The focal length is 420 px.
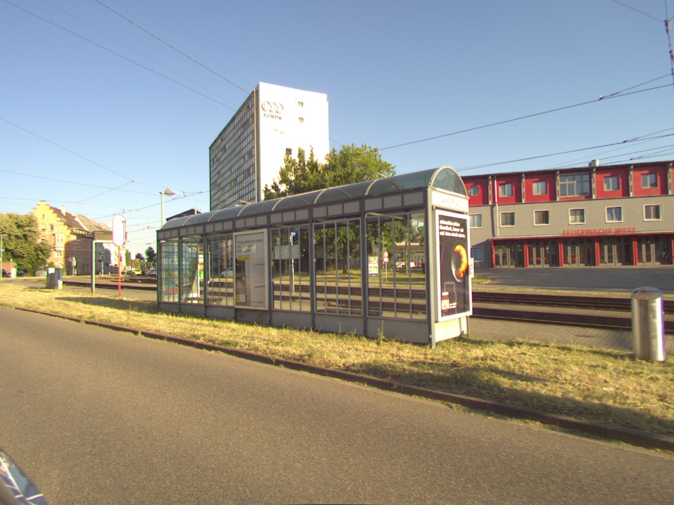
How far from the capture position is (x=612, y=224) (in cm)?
5091

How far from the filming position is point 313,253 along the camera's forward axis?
8797mm

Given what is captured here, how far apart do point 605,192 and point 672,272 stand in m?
17.1

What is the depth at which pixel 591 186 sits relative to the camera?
171 ft

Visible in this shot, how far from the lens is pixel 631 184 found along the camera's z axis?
2001 inches

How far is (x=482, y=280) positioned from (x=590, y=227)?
2316 centimetres

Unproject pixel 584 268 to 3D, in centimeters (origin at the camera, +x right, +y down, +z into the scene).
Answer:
(2607, 167, 4446)

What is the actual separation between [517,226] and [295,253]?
50441 mm

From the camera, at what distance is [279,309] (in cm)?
949

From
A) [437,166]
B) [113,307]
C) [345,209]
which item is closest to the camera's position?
[437,166]

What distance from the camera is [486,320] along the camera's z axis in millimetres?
10431

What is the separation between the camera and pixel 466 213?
7911 mm

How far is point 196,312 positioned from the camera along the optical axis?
38.6ft

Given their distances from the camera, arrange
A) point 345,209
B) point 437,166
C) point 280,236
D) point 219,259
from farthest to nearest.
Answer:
point 219,259
point 280,236
point 345,209
point 437,166

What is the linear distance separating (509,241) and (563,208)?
7276 mm

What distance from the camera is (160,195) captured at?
1733cm

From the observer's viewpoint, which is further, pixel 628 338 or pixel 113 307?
pixel 113 307

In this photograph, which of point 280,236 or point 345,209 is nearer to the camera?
point 345,209

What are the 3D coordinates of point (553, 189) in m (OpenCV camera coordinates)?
(27.21, -7.78, 53.10)

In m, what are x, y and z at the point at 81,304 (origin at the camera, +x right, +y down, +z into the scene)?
(-9.34, 1.86, 15.29)

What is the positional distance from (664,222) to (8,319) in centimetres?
6115

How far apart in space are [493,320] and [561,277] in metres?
32.5
